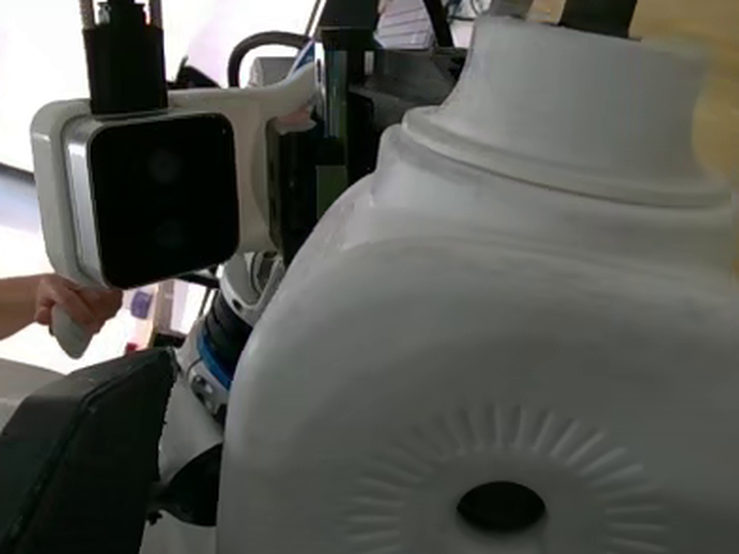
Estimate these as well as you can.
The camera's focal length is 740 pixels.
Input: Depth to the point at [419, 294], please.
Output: 67 mm
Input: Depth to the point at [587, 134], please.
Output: 64 mm
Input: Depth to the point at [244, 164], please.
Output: 182 mm
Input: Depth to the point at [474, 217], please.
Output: 69 mm
